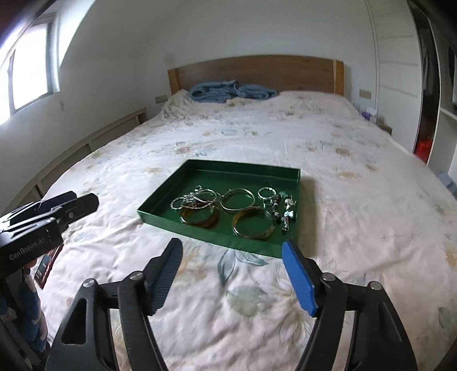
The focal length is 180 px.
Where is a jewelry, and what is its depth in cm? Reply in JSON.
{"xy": [235, 191], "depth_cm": 38.8}
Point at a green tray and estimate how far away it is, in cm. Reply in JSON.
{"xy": [221, 177], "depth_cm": 44.4}
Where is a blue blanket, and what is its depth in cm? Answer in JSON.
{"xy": [216, 92], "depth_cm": 131.6}
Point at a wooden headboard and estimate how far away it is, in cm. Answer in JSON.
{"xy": [278, 72], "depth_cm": 137.0}
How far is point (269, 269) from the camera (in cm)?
23.4
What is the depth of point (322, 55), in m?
1.170
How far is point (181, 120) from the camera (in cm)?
112.3
